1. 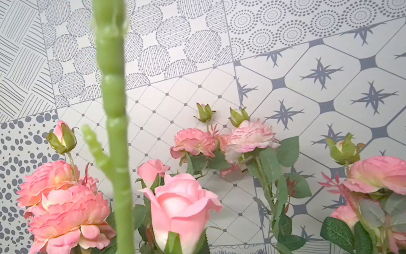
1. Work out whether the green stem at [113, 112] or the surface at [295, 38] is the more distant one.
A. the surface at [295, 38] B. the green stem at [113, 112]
A
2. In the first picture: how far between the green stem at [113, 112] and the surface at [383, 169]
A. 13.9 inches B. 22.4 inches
A
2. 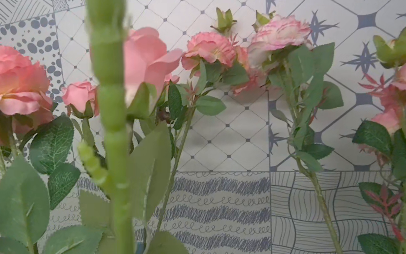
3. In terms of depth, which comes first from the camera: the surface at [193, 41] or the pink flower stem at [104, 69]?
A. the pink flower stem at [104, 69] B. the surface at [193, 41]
A
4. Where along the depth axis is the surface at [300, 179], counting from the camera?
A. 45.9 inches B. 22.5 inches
B
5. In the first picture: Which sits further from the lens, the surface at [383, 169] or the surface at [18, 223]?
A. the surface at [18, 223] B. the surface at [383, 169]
A
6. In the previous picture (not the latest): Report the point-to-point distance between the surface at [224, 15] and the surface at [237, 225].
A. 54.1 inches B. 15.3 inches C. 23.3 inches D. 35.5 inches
B
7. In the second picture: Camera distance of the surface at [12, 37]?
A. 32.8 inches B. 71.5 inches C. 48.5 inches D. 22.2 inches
D
